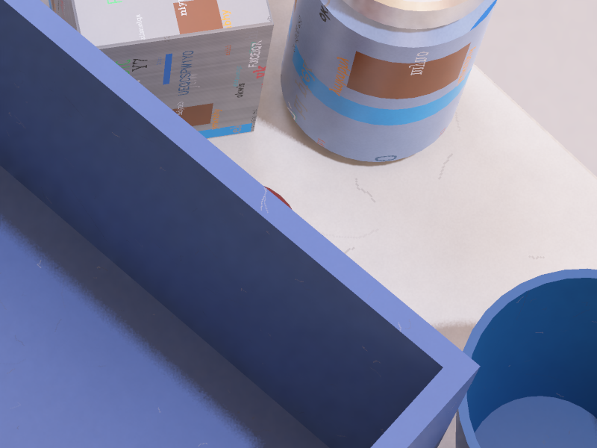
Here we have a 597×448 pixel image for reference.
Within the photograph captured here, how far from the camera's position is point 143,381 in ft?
2.231

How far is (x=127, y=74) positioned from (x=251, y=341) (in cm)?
10.8

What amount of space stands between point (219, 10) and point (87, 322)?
0.374 feet

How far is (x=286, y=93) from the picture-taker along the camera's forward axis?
72.1 cm

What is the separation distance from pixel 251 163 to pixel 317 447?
106mm

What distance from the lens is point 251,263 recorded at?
0.611 metres

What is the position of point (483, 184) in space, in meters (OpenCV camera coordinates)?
(0.065, -0.014, 0.727)

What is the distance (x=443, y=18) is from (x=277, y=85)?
0.111m

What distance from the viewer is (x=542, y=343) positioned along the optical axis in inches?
26.05

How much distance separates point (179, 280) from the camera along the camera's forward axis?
664mm

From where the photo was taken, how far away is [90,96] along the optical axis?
1.988 feet

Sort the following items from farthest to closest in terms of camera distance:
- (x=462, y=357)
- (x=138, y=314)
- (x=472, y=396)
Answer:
(x=138, y=314) > (x=472, y=396) > (x=462, y=357)

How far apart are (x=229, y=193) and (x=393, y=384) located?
74mm

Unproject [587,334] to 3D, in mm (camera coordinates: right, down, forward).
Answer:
(92, 35, 658)

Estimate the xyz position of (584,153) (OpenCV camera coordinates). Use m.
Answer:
(0.213, -0.052, 1.536)

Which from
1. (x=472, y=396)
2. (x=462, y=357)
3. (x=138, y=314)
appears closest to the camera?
(x=462, y=357)

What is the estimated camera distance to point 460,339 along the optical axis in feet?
2.301

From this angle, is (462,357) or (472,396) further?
(472,396)

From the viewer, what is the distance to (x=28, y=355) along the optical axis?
26.75 inches

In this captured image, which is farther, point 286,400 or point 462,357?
point 286,400

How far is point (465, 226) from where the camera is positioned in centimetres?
71.9

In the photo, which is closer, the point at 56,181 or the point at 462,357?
the point at 462,357

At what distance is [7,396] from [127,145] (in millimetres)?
109
